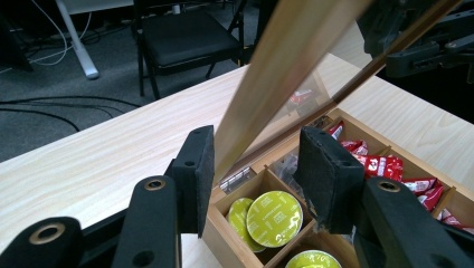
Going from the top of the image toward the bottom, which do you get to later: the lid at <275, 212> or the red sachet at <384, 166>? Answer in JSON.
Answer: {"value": "the lid"}
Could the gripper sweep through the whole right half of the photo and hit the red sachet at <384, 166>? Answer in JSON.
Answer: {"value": "yes"}
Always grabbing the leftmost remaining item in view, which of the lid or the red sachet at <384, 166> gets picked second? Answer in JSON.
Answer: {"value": "the red sachet"}
